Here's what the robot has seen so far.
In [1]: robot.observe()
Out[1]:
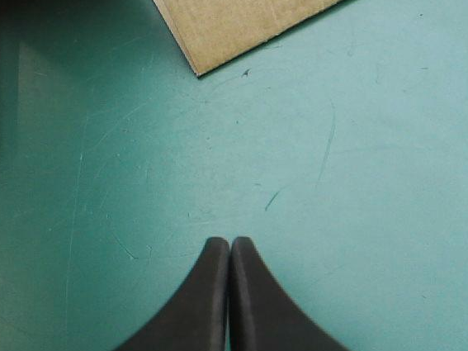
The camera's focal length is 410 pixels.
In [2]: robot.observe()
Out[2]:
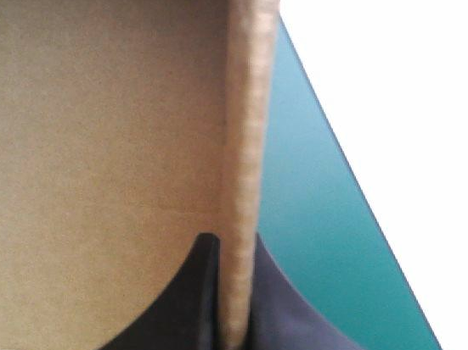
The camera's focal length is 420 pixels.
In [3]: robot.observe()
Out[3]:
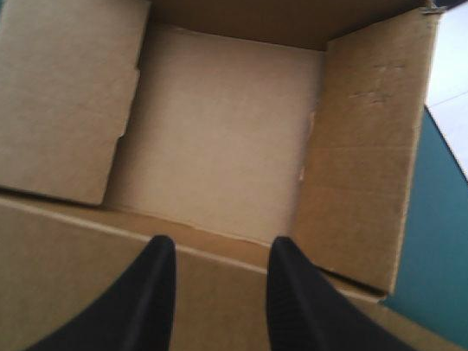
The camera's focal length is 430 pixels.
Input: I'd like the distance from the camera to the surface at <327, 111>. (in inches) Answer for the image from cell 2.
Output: 10.2 inches
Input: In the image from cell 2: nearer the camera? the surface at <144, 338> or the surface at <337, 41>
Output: the surface at <144, 338>
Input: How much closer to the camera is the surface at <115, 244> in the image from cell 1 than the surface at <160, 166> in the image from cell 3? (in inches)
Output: 5.7 inches
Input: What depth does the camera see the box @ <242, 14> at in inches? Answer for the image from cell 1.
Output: 9.3 inches
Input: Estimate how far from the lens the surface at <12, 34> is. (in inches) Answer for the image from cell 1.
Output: 10.2 inches
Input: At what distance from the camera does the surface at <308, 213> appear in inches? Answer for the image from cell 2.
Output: 10.2 inches
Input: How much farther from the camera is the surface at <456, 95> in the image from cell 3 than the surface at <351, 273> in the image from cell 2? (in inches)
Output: 3.6 inches
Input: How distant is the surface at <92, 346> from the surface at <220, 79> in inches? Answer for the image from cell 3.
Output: 12.7 inches
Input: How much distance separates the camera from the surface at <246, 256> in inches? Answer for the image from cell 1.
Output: 4.1 inches
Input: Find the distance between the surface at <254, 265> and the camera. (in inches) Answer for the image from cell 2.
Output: 3.9 inches
